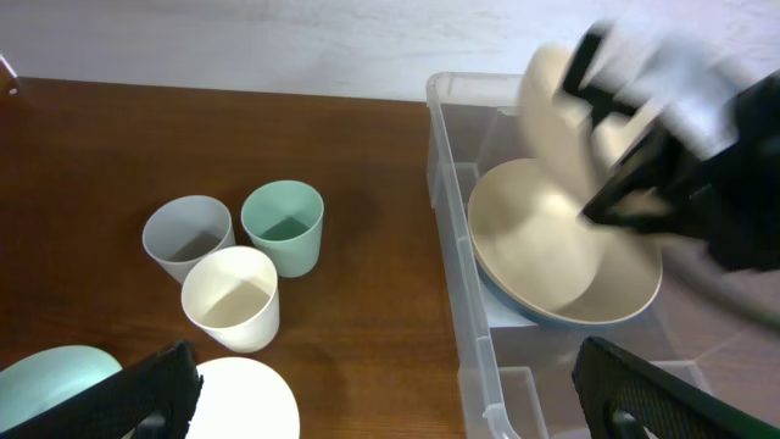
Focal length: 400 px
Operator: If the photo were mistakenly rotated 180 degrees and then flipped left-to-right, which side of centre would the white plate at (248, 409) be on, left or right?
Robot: left
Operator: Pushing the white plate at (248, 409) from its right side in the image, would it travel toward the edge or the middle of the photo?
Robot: the edge
